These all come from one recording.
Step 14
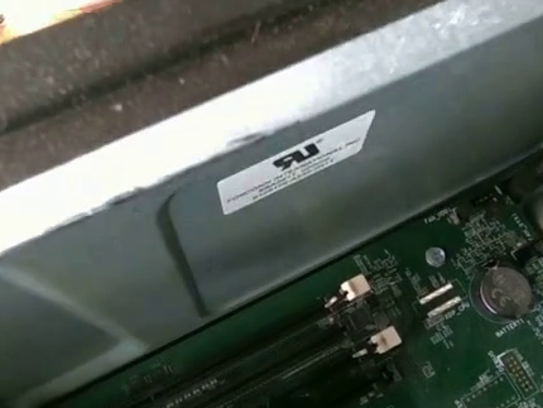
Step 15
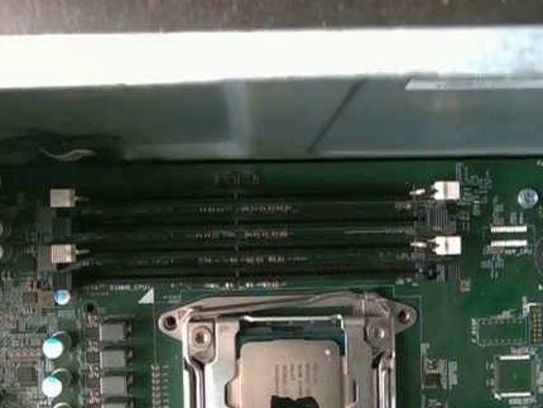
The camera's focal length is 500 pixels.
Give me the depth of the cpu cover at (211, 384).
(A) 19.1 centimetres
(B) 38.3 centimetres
A

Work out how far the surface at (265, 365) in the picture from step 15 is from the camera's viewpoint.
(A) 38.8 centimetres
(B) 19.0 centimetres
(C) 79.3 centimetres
B

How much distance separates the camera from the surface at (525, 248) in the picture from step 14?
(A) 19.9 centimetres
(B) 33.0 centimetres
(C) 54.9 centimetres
A

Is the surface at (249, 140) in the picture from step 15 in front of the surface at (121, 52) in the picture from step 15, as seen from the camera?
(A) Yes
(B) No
B

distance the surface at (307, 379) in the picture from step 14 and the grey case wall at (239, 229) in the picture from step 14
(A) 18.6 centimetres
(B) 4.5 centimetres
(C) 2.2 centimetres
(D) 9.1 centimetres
D

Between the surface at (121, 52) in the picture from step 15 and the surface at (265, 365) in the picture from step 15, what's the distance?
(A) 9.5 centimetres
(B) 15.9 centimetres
B

